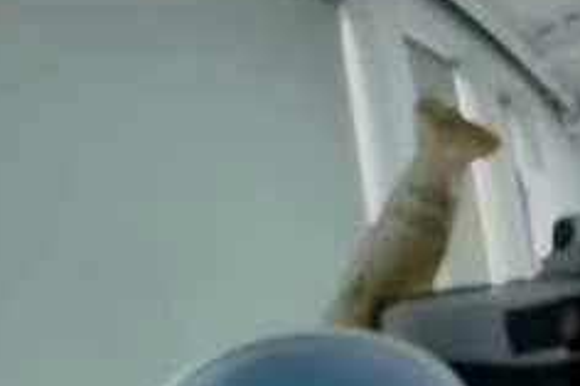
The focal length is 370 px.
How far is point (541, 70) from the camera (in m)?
2.391
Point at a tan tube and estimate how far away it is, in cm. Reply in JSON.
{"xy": [401, 252], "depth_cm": 15.3}
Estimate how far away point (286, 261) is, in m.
1.171
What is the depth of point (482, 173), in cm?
198.5
